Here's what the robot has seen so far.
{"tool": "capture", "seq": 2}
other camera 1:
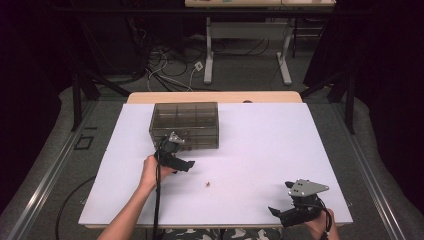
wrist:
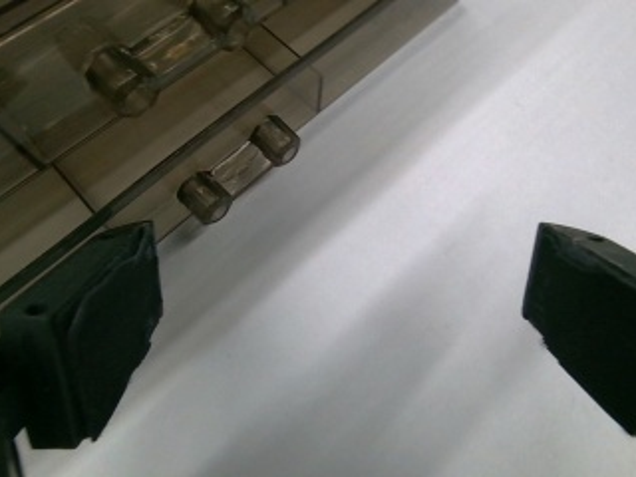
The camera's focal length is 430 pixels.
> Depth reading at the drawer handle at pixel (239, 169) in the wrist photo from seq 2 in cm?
12.1
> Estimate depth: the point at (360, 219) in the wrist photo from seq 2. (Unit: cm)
13.3
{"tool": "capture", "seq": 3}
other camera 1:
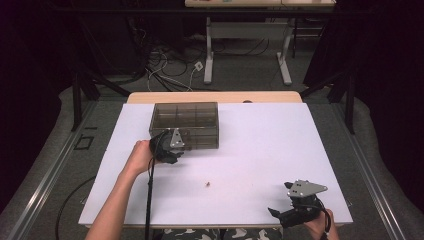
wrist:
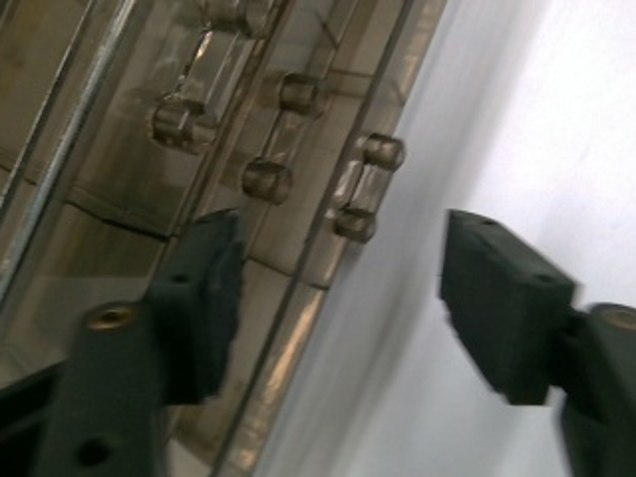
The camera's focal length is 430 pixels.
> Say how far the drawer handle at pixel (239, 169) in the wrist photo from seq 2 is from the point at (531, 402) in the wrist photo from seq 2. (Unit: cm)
10.3
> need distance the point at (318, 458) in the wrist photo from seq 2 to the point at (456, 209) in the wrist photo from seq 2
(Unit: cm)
8.3
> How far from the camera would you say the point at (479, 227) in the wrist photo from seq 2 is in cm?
13.5
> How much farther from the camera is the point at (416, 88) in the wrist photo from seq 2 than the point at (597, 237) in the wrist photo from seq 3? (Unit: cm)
2.2
